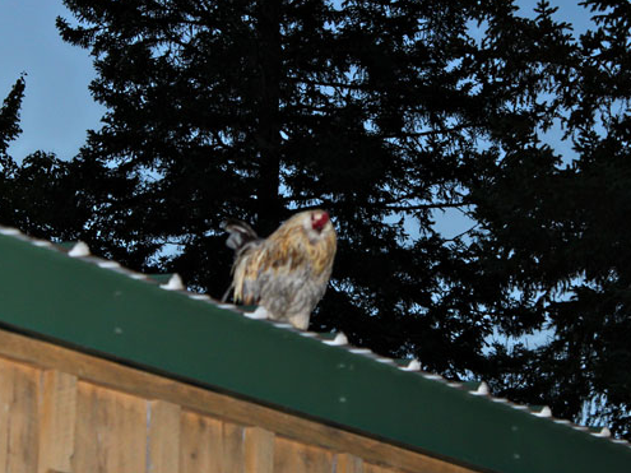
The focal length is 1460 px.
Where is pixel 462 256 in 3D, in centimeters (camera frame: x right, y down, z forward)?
(246, 34, 2434)

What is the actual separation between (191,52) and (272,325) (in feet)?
71.2

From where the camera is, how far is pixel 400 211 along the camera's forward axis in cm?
2490

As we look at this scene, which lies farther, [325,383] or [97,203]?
[97,203]

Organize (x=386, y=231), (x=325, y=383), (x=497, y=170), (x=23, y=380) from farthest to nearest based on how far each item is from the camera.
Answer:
(x=386, y=231) → (x=497, y=170) → (x=325, y=383) → (x=23, y=380)

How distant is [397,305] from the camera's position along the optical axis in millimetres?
24060

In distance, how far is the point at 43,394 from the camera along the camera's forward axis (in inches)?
157

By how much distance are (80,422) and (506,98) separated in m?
18.4

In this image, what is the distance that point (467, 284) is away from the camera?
970 inches

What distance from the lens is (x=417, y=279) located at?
2443 centimetres

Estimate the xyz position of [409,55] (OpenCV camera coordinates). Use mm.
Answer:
(1638, -3146, 25256)

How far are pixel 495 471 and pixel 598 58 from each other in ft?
53.8

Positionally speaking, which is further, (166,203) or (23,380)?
(166,203)

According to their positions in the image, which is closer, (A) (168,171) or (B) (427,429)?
(B) (427,429)

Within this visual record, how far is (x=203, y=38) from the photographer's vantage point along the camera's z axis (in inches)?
1008

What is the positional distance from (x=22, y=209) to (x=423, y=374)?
868 inches

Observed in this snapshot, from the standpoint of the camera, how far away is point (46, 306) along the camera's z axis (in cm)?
390

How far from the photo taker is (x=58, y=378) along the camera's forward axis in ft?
13.1

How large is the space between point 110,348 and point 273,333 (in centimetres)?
65

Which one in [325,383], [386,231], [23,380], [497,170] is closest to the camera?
[23,380]

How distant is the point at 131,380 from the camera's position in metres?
4.23

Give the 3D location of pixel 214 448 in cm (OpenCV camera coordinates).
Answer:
(-31, 65, 450)

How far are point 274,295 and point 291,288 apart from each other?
0.09 metres
